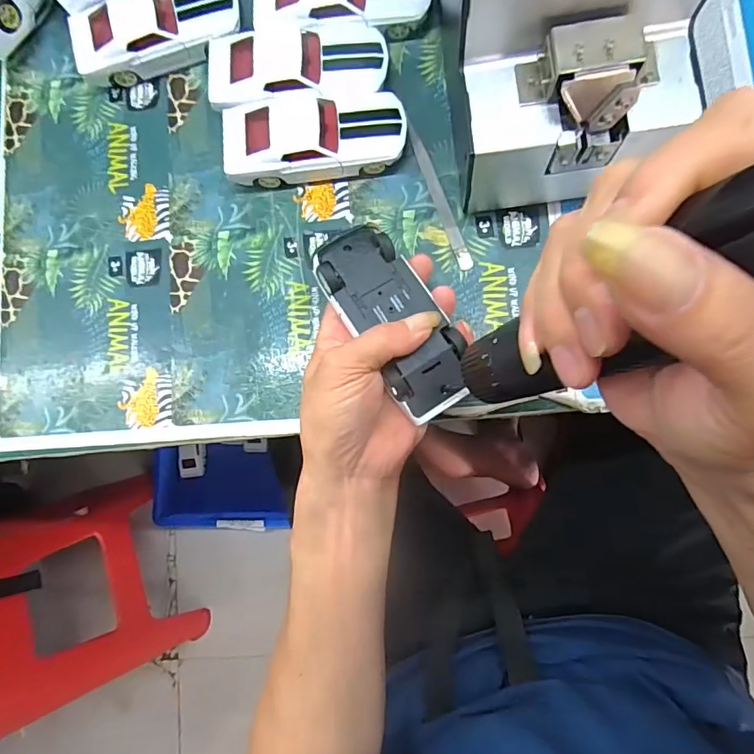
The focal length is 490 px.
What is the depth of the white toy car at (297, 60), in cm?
35.6
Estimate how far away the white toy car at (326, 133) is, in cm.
35.0
